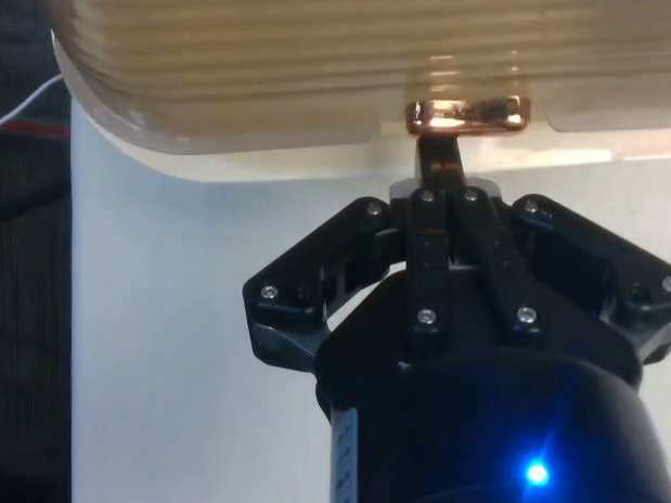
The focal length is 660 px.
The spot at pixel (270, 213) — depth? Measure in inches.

Roughly 19.2 inches

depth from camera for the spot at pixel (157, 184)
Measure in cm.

Roughly 49.1 centimetres

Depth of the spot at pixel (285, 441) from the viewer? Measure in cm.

Roughly 53.3 centimetres

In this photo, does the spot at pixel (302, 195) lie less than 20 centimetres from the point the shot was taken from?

No

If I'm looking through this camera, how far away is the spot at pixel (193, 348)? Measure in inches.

Roughly 20.5 inches

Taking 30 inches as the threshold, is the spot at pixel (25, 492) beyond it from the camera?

Yes

